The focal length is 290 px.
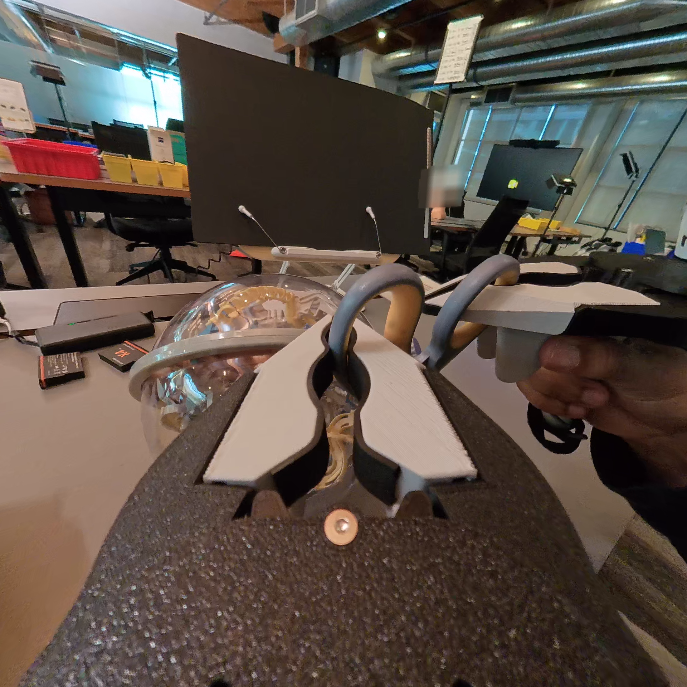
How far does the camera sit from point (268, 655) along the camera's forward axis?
0.127 ft

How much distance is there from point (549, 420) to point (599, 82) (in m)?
7.737

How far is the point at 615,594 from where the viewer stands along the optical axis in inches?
35.16

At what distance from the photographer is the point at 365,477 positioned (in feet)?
0.247

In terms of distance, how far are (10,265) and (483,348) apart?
3.253 metres

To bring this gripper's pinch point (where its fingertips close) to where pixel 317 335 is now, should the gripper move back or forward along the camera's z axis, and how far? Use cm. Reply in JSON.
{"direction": "back", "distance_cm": 4.0}

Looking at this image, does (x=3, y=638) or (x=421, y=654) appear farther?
(x=3, y=638)

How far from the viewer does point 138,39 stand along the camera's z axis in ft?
15.807

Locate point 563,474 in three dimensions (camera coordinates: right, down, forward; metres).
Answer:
(0.269, 0.160, 0.353)

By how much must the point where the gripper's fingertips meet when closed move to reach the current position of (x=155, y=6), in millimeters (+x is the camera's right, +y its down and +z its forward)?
(-3078, -5504, 4574)

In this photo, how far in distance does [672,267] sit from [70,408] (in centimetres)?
52.5

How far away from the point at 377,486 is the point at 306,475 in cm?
1.9

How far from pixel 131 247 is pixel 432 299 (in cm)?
237.0

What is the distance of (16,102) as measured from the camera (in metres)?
2.840

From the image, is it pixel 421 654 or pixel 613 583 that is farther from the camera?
pixel 613 583

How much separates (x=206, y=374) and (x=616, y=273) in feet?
0.770

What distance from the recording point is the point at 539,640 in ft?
0.131

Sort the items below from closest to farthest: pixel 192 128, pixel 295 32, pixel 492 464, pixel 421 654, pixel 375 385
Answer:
pixel 421 654
pixel 492 464
pixel 375 385
pixel 192 128
pixel 295 32

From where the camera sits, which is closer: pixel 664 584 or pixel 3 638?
pixel 3 638

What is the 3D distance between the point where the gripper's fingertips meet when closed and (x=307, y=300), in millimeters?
48

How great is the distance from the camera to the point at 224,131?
447mm

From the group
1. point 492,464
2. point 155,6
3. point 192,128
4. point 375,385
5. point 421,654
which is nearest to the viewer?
point 421,654

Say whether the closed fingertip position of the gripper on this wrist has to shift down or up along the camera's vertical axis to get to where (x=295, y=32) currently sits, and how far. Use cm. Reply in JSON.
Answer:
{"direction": "up", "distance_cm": 473.8}

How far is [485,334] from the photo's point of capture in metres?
0.181

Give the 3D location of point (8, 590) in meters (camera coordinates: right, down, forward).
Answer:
(-0.224, 0.165, 0.193)

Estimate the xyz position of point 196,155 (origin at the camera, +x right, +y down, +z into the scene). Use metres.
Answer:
(-0.223, -0.286, 0.438)

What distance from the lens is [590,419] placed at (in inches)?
7.59
